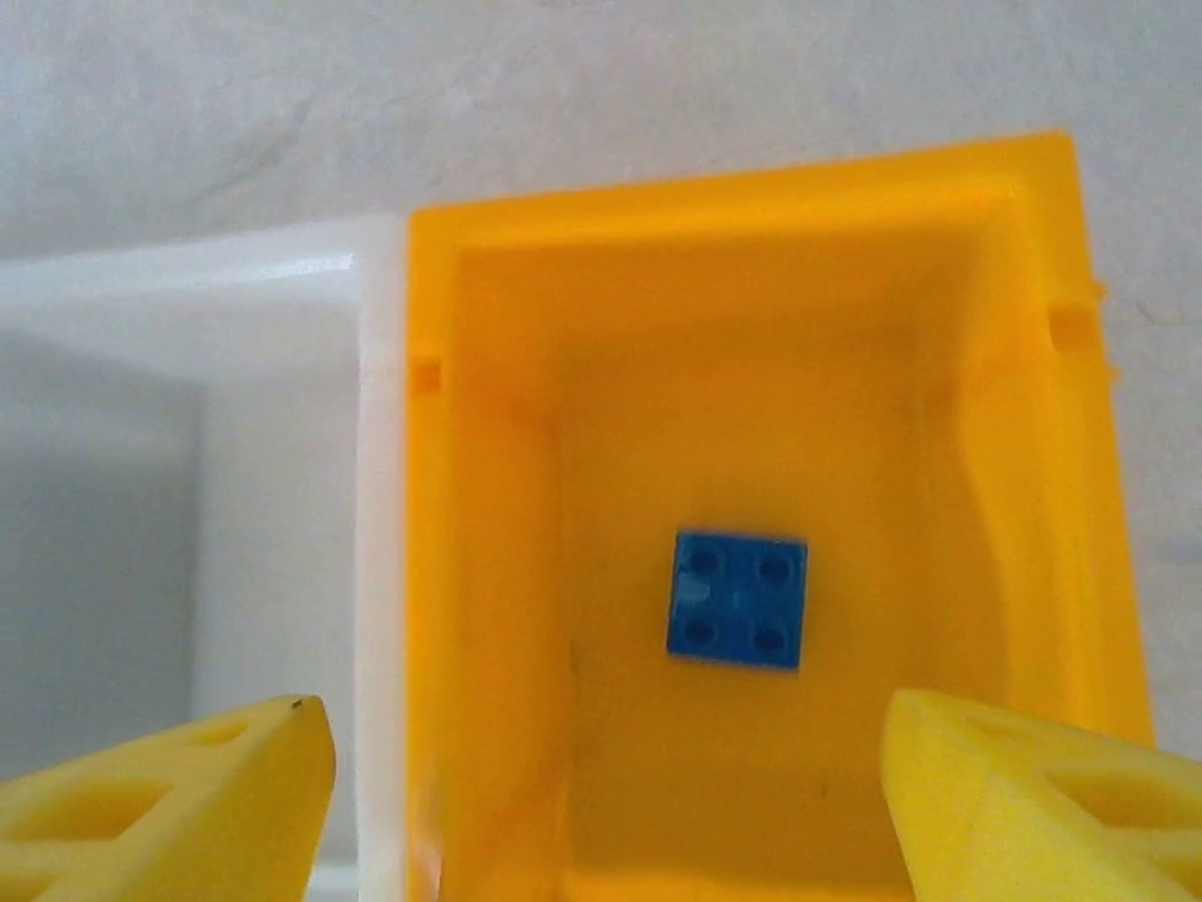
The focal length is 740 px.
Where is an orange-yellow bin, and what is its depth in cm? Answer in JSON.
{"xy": [491, 564], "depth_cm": 15.3}
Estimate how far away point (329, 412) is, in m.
0.23
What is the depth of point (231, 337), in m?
0.19
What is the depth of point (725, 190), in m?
0.13
